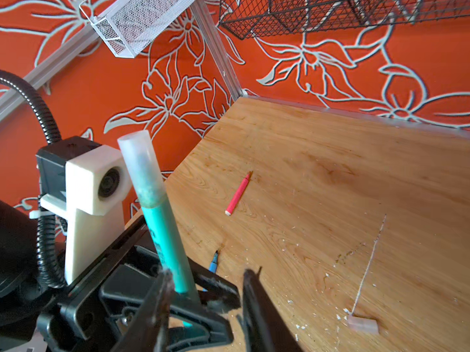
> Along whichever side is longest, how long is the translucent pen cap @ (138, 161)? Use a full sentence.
Tip to tip, the translucent pen cap @ (138, 161) measures about 37 millimeters.
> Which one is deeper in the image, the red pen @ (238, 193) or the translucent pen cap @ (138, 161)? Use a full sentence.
In this photo, of the translucent pen cap @ (138, 161) and the red pen @ (238, 193), the more distant one is the red pen.
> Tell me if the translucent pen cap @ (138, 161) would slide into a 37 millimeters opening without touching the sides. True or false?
true
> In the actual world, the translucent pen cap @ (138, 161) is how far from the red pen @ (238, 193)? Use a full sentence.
The actual distance between the translucent pen cap @ (138, 161) and the red pen @ (238, 193) is close to 459 millimeters.
